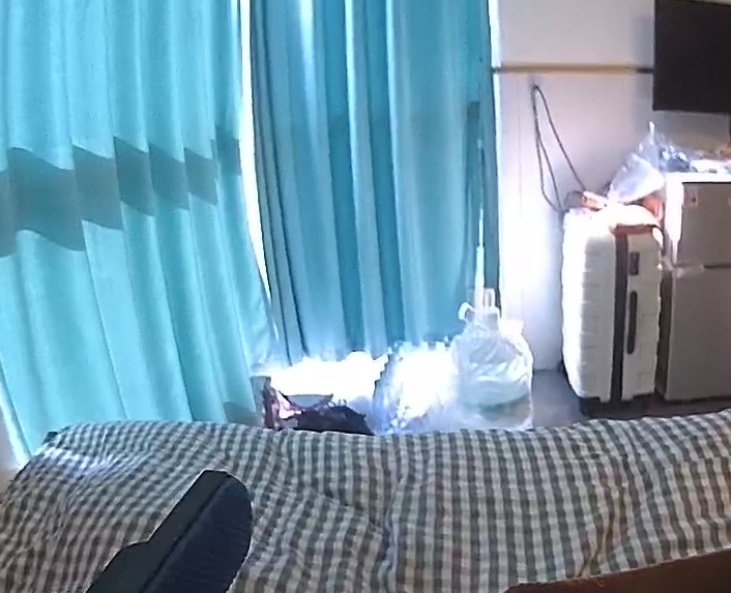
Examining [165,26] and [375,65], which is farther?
[375,65]

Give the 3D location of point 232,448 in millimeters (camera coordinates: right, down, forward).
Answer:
(-180, 196, 813)

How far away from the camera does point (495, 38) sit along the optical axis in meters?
2.15

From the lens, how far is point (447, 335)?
254.2cm

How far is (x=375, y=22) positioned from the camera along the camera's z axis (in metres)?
2.23

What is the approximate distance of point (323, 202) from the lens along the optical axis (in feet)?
8.01

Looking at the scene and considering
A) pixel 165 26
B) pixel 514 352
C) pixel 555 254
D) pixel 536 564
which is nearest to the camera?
pixel 536 564

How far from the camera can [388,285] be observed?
2522 mm

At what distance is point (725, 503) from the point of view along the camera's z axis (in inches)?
22.42

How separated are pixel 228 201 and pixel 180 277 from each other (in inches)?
21.14

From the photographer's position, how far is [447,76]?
7.490 feet

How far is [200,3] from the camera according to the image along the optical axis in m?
1.85

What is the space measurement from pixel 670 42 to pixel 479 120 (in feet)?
2.52

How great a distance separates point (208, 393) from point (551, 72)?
1598 millimetres

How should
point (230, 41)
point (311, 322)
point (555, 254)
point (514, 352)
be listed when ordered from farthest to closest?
point (311, 322), point (555, 254), point (230, 41), point (514, 352)

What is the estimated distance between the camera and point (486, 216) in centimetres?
238.0

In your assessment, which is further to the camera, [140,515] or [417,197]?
[417,197]

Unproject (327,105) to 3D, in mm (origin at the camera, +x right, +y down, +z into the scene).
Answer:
(-161, -718, 2346)

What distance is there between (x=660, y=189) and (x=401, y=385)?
107.4 centimetres

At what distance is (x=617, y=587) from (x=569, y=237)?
1801 mm

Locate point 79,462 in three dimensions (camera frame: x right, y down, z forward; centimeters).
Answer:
(-41.2, 22.4, 81.3)

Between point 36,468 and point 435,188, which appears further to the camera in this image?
point 435,188

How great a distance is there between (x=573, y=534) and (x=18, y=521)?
25.70 inches
